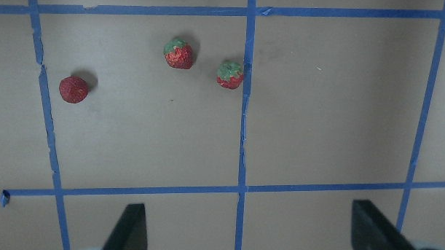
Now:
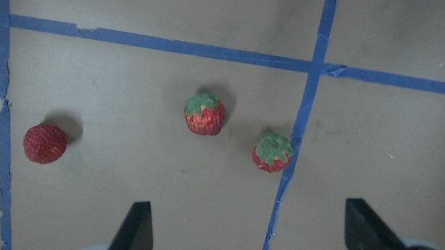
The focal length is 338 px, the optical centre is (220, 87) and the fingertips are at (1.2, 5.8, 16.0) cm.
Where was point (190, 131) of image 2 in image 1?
[170, 67]
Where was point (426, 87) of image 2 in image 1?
[333, 14]
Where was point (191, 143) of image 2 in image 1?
[174, 79]
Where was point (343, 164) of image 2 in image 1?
[285, 79]
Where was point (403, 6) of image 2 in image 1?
out of view
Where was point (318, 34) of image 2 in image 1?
out of view
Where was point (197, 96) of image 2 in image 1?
[171, 41]
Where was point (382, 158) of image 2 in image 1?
[313, 71]
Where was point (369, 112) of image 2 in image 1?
[296, 38]
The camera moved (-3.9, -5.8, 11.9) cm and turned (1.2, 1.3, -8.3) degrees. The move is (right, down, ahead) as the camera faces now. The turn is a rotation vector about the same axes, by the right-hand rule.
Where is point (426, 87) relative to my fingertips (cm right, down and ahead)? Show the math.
In image 1: (333, 14)
Lens distortion: small
Without the rotation = (333, 14) rotated by (-1.2, -1.3, 8.3) degrees = (333, 38)
Shift in x = 333 - 426 = -93 px
Pixels from centre = 333 - 220 = 113 px
Depth = (focal length * move right - pixels from centre * move ahead) / shift = (338 * (-3.9) - 113 * 11.9) / (-93) = (-1318.2 - 1344.7) / (-93) = -2662.9 / (-93) = 28.6 cm
Right of the camera = (x - centre x) * depth / focal length = (426 - 220) * 28.6 / 338 = 17.4 cm
Down from the camera = (y - centre y) * depth / focal length = (87 - 87) * 28.6 / 338 = 0.0 cm
Offset = (right, down, depth) - fingertips = (17.4, 0.0, 28.6) - (1.2, 5.8, 16.0) = (16.2, -5.8, 12.6) cm
If I closed now, would that point be between the fingertips? no
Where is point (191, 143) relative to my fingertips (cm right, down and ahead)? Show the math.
In image 1: (174, 79)
Lens distortion: small
Without the rotation = (174, 79) rotated by (-1.2, -1.3, 8.3) degrees = (167, 79)
Shift in y = 79 - 143 = -64 px
Pixels from centre = 79 - 87 = -8 px
Depth = (focal length * move down - pixels from centre * move ahead) / shift = (338 * (-5.8) - (-8) * 11.9) / (-64) = (-1960.4 - (-95.2)) / (-64) = -1865.2 / (-64) = 29.1 cm
Right of the camera = (x - centre x) * depth / focal length = (191 - 220) * 29.1 / 338 = -2.5 cm
Down from the camera = (y - centre y) * depth / focal length = (143 - 87) * 29.1 / 338 = 4.8 cm
Offset = (right, down, depth) - fingertips = (-2.5, 4.8, 29.1) - (1.2, 5.8, 16.0) = (-3.7, -1.0, 13.1) cm
If I closed now, would that point be between the fingertips? no
